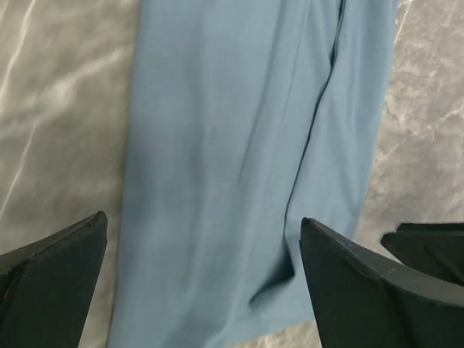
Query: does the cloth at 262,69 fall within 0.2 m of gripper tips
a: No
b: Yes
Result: b
